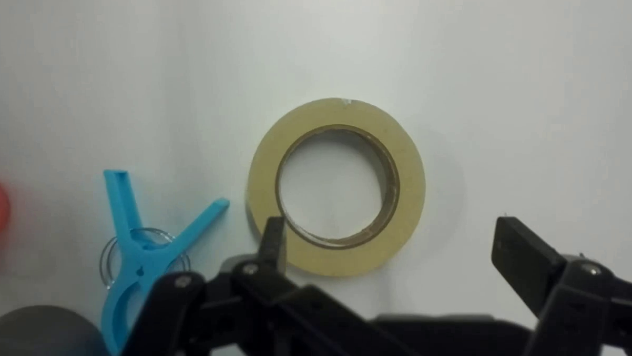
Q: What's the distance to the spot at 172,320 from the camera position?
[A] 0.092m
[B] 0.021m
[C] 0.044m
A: [A]
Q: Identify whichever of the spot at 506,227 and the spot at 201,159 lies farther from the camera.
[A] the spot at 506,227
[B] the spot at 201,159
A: [B]
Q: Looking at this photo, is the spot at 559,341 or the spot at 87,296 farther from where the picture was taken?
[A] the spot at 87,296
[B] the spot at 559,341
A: [A]
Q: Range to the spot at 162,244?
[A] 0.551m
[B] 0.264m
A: [B]
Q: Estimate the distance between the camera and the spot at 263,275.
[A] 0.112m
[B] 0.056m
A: [A]
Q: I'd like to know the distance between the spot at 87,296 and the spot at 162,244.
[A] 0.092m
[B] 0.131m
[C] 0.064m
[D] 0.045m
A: [C]
